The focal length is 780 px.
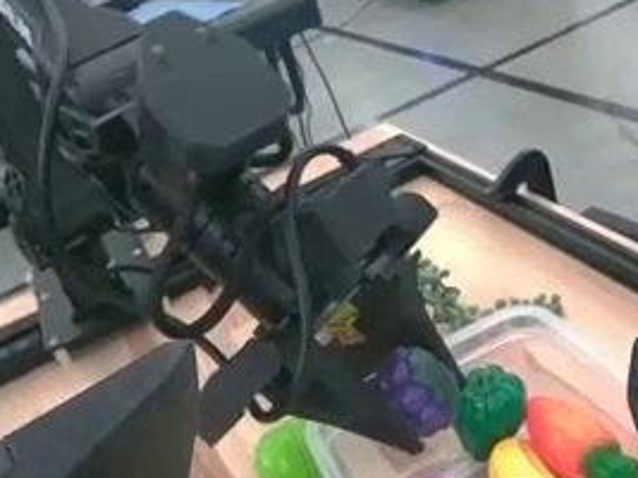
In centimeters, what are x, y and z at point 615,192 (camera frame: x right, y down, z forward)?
(88.4, -13.9, 228.7)

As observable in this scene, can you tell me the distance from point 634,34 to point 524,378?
3171mm

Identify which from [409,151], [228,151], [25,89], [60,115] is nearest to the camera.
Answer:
[228,151]

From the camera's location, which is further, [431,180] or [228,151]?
[431,180]

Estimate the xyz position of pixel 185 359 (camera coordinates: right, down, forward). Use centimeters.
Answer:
(-1.7, 1.6, 10.1)

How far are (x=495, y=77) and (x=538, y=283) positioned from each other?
113.76 inches

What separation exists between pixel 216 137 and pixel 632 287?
1.223 feet

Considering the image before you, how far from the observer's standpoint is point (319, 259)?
37.0cm

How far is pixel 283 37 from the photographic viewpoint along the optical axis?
1227 mm

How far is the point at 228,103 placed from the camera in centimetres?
34.5

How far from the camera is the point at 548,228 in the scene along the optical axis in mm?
663

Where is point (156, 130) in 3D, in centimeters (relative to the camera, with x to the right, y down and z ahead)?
(-7.2, -4.8, 34.6)

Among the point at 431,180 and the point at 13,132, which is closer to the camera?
the point at 13,132

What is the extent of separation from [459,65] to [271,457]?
3307mm

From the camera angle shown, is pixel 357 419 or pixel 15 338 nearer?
pixel 357 419

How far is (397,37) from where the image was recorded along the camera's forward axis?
14.204ft

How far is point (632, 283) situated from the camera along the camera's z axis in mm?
572

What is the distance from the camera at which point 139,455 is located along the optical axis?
84 mm

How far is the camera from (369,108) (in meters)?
3.538

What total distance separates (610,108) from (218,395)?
2.692 m

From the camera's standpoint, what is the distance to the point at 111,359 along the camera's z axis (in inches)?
28.49

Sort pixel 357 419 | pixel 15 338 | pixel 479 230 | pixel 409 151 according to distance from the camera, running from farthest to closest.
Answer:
pixel 409 151
pixel 15 338
pixel 479 230
pixel 357 419

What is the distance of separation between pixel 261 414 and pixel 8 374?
43.8cm
